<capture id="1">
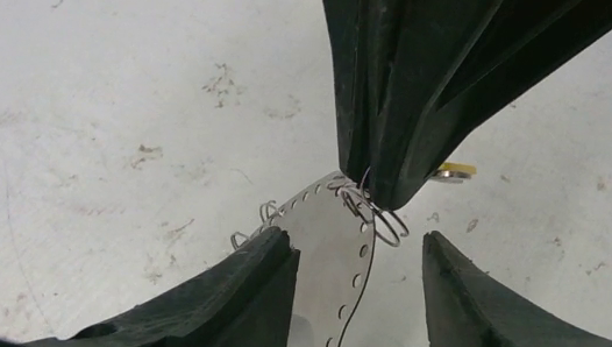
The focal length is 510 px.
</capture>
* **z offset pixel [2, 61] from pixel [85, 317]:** 8.8 centimeters.
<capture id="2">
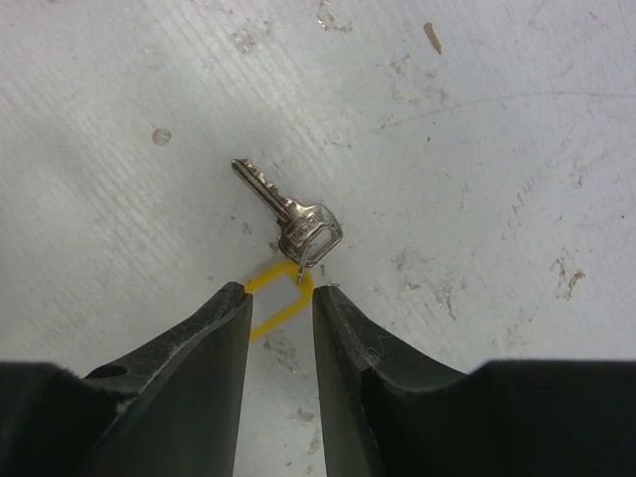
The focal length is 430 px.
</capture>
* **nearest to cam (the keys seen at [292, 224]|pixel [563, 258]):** The keys seen at [292, 224].
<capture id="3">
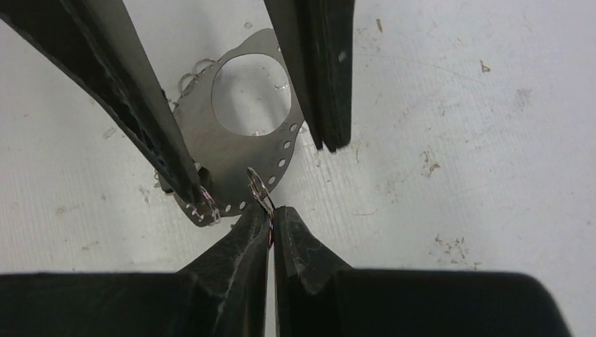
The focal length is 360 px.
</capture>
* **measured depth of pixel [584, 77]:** 30.2 centimeters.
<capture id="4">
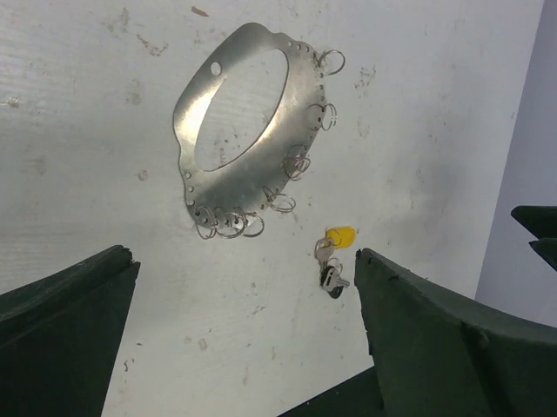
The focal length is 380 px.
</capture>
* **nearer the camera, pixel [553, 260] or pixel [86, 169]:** Pixel [86, 169].
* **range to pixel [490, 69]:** 59.8 centimeters.
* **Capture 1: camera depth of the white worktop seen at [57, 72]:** 36.6 centimeters.
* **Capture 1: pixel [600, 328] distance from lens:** 26.8 centimeters.
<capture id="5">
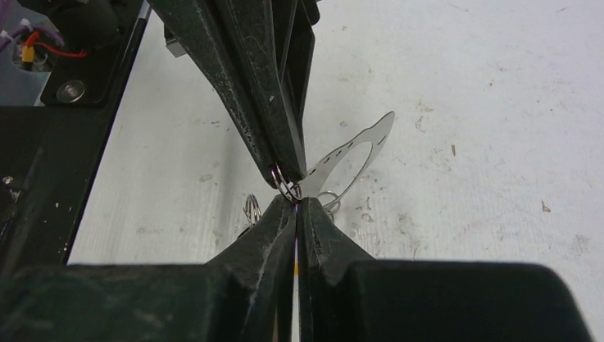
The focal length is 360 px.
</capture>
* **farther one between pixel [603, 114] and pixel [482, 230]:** Pixel [603, 114].
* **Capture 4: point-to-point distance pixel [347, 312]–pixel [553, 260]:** 20.4 centimeters.
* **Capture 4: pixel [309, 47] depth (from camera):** 31.3 centimeters.
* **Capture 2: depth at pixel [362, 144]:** 17.2 centimeters.
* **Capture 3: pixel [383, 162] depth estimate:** 28.5 centimeters.
